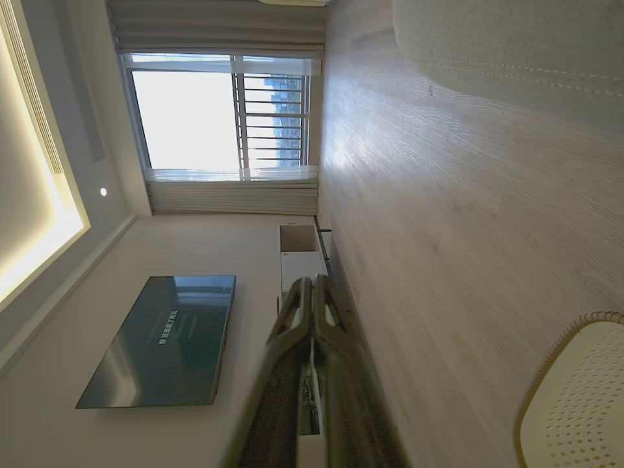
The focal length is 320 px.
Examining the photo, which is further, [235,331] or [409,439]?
[235,331]

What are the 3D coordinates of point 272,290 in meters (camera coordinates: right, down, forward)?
(-0.316, 0.452, 2.563)

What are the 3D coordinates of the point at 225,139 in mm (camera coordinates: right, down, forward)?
(-973, -1067, 3649)

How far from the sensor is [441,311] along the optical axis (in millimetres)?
1003

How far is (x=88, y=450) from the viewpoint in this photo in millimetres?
1543

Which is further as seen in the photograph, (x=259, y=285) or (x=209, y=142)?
(x=209, y=142)

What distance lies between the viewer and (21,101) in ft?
8.726

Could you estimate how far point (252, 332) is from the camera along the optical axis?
2170 millimetres

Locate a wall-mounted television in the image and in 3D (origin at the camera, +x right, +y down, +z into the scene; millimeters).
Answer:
(165,341), at (-923, 679, 2028)

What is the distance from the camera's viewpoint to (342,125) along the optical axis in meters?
2.383

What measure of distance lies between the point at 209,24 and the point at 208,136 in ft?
3.612

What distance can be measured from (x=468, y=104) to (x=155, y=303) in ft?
7.616

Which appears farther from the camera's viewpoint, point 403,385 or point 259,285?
point 259,285

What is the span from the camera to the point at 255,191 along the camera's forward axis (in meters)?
3.705

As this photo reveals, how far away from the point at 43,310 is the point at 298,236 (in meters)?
2.070

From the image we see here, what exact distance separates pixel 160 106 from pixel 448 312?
3633 millimetres

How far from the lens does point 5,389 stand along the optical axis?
73.07 inches

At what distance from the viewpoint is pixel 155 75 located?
3.363m
